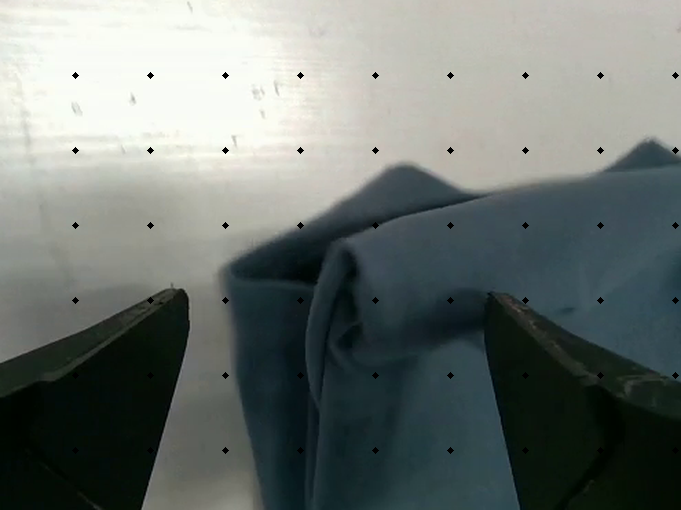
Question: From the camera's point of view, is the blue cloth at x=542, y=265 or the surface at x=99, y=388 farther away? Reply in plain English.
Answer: It would be the blue cloth at x=542, y=265.

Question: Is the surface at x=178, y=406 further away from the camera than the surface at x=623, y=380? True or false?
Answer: True.

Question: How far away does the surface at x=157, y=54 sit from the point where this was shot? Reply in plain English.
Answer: Its depth is about 17.9 centimeters.

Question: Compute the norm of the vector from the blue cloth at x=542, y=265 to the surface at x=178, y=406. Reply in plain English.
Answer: About 14.1 centimeters apart.

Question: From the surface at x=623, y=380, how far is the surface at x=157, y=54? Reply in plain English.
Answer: Around 16.6 centimeters, point to point.

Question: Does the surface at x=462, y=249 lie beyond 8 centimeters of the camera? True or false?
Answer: True.

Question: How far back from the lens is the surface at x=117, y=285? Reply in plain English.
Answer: About 18.6 centimeters.

